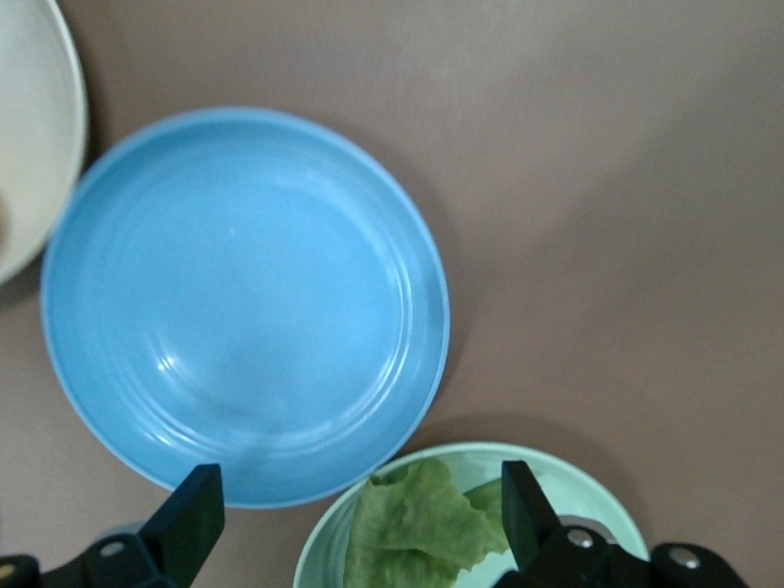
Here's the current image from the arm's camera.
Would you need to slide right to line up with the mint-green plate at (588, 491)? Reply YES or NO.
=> YES
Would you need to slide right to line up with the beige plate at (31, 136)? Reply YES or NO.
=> NO
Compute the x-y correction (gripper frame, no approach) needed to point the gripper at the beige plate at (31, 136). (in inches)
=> left 6.5 in, up 5.1 in
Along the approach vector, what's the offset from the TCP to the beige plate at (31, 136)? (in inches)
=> 3.2 in
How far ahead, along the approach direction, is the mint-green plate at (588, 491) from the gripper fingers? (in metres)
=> 0.073 m
